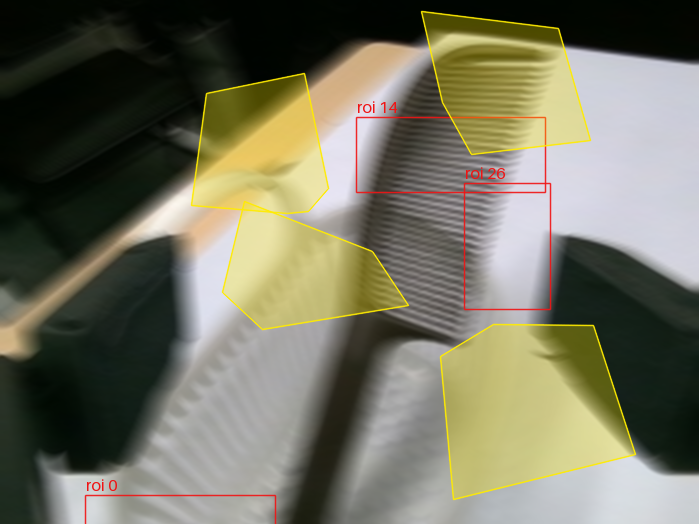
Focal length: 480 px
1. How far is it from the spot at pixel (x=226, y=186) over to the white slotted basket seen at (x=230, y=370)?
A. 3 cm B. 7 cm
B.
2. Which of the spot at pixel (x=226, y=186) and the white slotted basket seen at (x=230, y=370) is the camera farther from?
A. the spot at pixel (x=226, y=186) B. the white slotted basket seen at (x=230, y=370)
B.
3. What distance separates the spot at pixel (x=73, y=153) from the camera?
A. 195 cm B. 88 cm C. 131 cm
B.
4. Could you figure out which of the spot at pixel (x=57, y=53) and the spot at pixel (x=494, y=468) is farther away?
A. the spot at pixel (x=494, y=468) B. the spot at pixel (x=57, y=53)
B.
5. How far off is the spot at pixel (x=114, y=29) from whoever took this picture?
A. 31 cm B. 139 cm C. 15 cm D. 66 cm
B.
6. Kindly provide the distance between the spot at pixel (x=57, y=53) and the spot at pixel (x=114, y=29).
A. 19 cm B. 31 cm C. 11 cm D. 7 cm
A.
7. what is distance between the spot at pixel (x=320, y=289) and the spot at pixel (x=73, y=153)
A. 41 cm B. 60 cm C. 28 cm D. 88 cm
D.
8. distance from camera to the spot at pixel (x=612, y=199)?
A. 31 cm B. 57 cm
A.
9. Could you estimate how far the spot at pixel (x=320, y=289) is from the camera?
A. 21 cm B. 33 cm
A.
